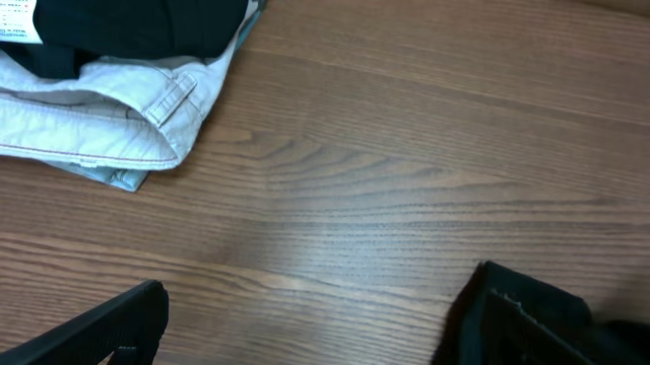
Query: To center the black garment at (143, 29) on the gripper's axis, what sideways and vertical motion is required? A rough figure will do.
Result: 120 mm to the left / 68 mm up
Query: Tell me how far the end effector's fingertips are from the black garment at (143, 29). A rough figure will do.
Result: 217 mm
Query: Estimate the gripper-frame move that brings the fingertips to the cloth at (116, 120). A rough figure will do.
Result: 154 mm to the left / 8 mm up / 165 mm forward
